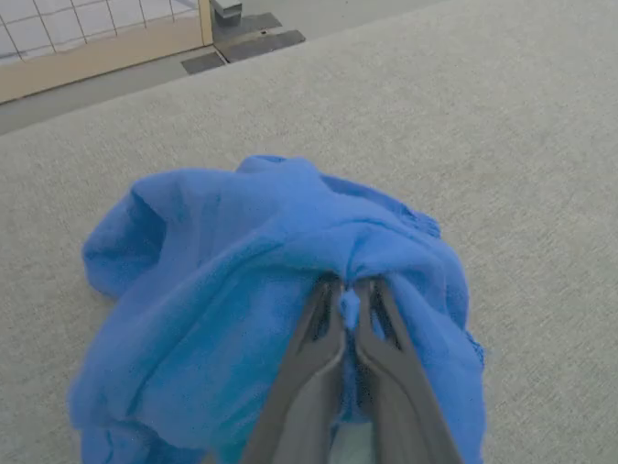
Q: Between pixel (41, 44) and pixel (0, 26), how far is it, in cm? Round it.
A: Looks like 6 cm.
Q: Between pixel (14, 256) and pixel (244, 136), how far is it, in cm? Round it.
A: Looks like 15 cm.
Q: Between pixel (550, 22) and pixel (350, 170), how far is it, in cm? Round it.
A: Looks like 29 cm.
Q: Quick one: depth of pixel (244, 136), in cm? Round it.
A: Looks like 30 cm.
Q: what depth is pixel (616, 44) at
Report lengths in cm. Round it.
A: Maybe 42 cm.
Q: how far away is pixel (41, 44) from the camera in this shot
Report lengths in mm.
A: Somewhere near 707 mm.
